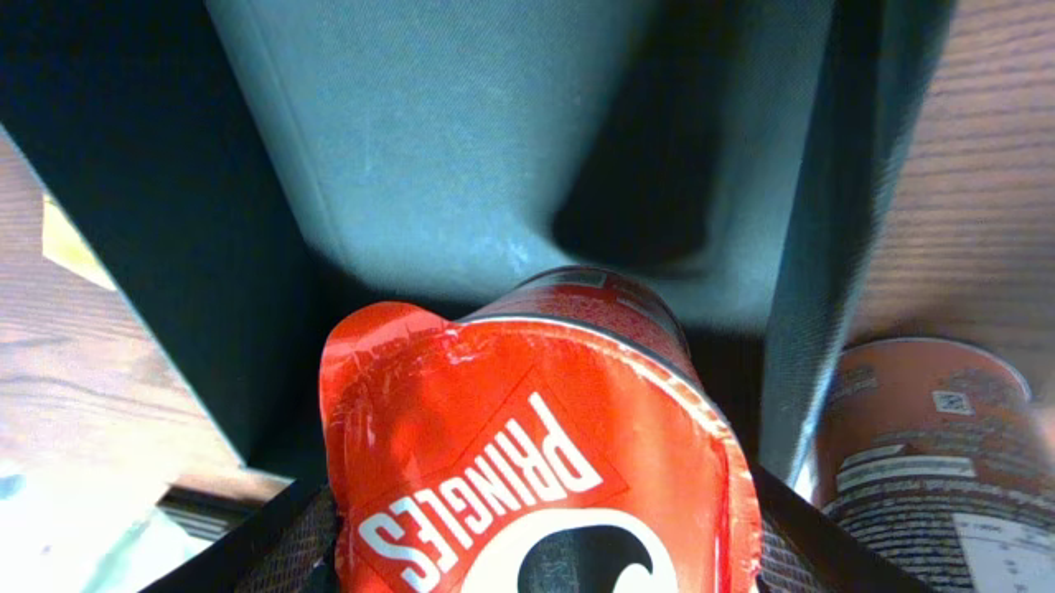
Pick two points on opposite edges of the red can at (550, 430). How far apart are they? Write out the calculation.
Actual size: about 5.8 cm
Edge pixels: (326, 435), (728, 427)
Size in pixels = sqrt((728 - 326)^2 + (435 - 427)^2) = 402 px
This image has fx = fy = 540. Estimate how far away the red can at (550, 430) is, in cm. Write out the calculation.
Distance = focal length * actual size / size in pixels = 540 * 5.8 / 402 = 7.8 cm
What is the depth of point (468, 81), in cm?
16.7
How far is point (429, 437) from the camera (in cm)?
7.7
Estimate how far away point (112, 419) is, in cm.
46.8
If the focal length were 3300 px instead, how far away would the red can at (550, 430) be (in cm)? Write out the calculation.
Distance = focal length * actual size / size in pixels = 3300 * 5.8 / 402 = 47.6 cm
